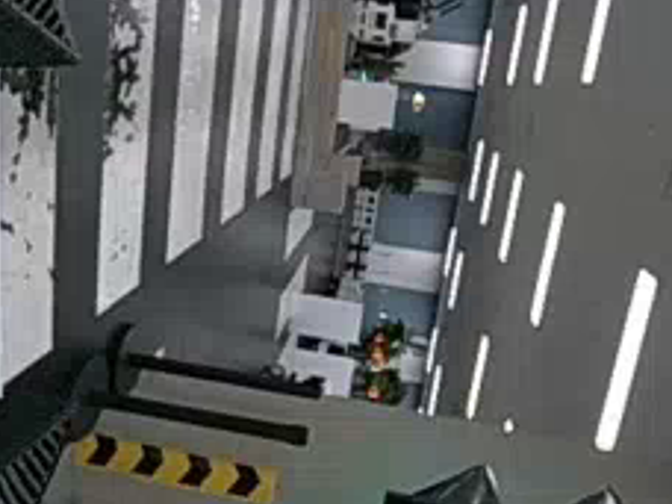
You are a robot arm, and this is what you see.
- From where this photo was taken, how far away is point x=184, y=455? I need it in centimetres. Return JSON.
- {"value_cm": 243.4}
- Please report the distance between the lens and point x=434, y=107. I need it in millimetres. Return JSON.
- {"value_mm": 14033}
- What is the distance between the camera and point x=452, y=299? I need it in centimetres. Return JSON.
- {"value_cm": 1277.4}
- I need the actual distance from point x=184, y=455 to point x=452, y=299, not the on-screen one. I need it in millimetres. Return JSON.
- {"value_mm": 10728}
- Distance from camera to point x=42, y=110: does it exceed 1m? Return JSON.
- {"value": true}
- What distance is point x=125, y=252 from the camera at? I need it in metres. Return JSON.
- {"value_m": 2.657}
